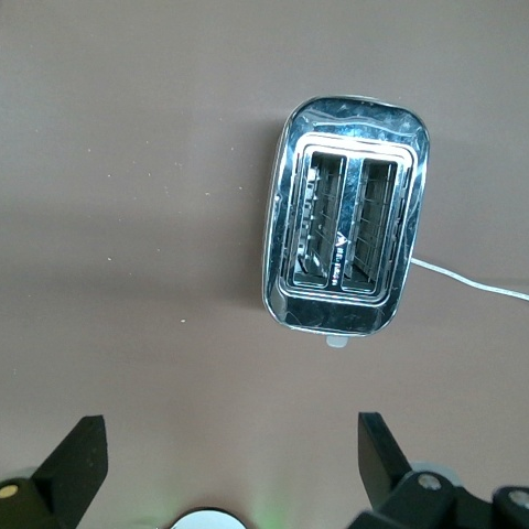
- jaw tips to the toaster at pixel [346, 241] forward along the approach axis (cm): 29.0
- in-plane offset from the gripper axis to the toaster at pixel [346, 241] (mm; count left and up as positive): (-104, 52)
